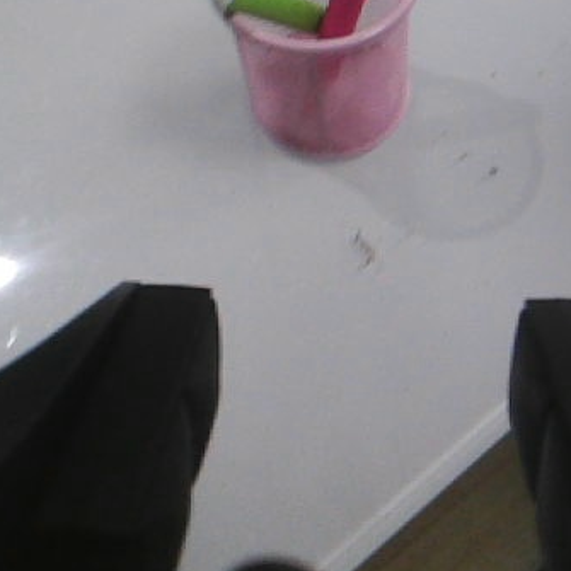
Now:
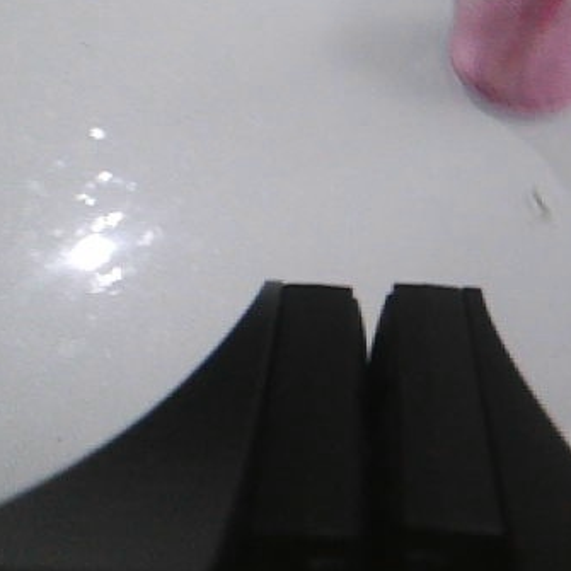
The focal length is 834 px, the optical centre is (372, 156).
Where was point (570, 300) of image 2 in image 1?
[408, 342]
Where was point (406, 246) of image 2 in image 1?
[240, 322]
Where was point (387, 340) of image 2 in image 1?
on the gripper
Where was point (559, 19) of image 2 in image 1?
[341, 73]
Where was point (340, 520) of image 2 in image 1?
on the gripper
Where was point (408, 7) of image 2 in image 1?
[206, 60]
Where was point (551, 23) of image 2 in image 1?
[334, 77]
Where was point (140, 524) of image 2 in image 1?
on the gripper
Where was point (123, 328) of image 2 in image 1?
out of view
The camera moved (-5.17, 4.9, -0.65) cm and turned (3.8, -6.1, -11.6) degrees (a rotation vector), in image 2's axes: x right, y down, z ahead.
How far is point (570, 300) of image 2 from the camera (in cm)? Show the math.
Match in image 1: (408, 342)
Lens distortion: small
Without the rotation = (408, 342) rotated by (-3.8, 6.1, 11.6) degrees = (454, 415)
Disparity in x = 454 - 570 = -116 px
Pixels from centre = 454 - 372 = 82 px
Depth = (focal length · move right - pixels from centre · move ahead) / disparity = (834 · (-5.17) - 82 · (-0.65)) / (-116) = (-4311.78 - (-53.3)) / (-116) = -4258.48 / (-116) = 36.7 cm
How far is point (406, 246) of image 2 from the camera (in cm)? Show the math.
Match in image 1: (240, 322)
Lens distortion: small
Without the rotation = (240, 322) rotated by (-3.8, 6.1, 11.6) degrees = (292, 356)
Disparity in x = 292 - 406 = -114 px
Pixels from centre = 292 - 372 = -80 px
Depth = (focal length · move right - pixels from centre · move ahead) / disparity = (834 · (-5.17) - (-80) · (-0.65)) / (-114) = (-4311.78 - 52) / (-114) = -4363.78 / (-114) = 38.3 cm
